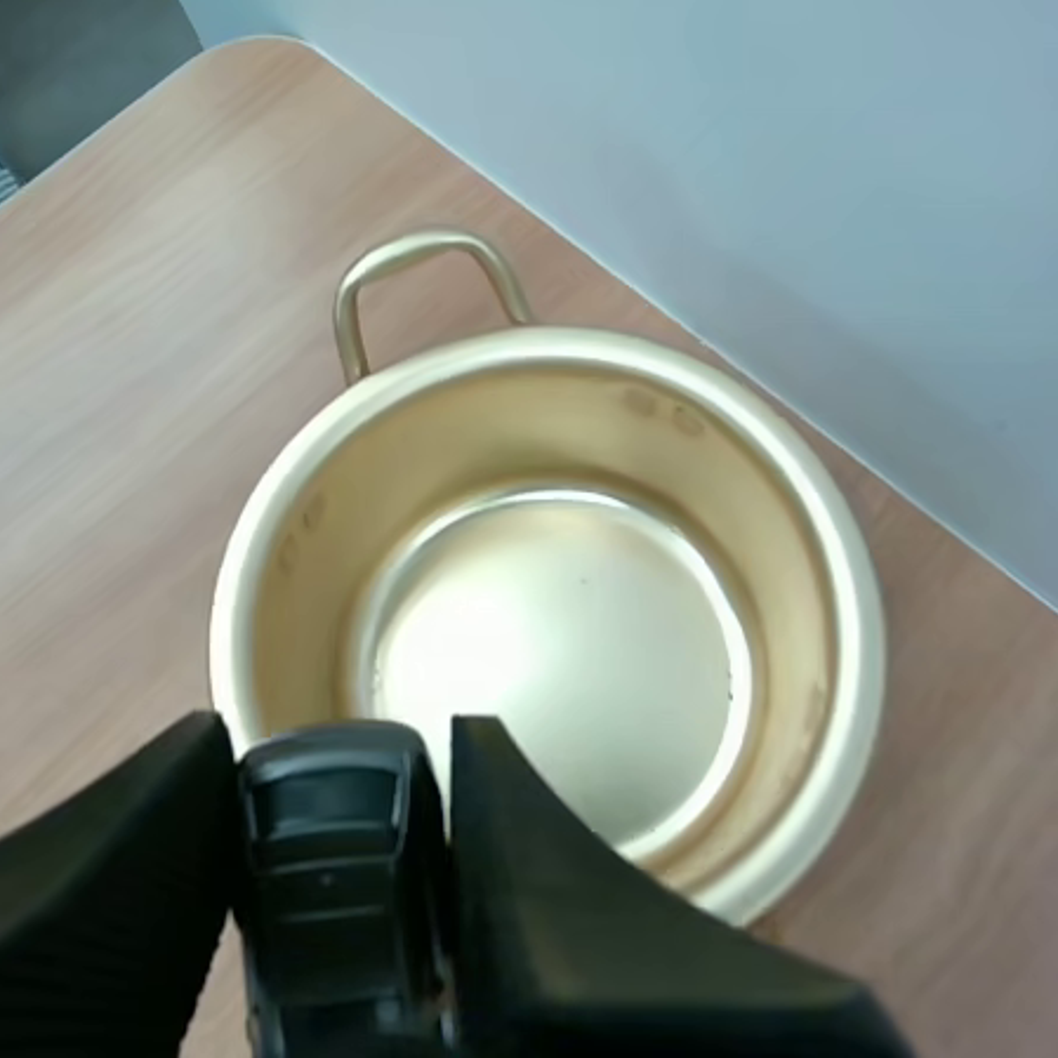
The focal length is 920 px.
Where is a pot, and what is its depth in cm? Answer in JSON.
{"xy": [552, 529], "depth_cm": 29.9}
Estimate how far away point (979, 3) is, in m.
0.160
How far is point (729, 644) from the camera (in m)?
0.275
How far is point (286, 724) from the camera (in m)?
0.259
